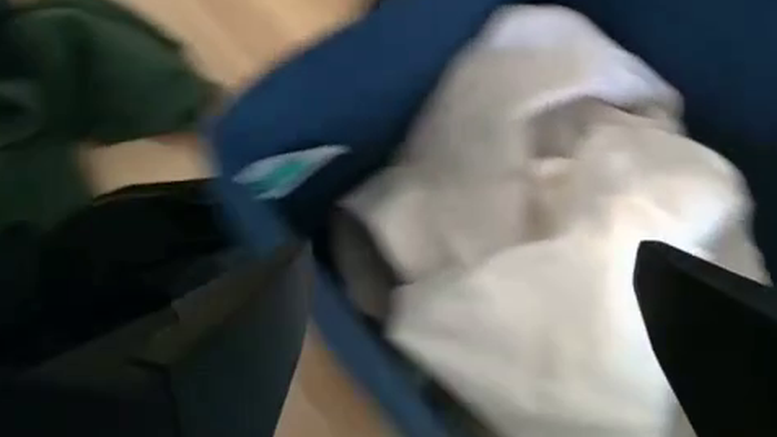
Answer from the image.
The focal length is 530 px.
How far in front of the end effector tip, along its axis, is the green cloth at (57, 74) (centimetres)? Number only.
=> 31.7
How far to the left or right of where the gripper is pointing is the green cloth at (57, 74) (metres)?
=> left by 0.303
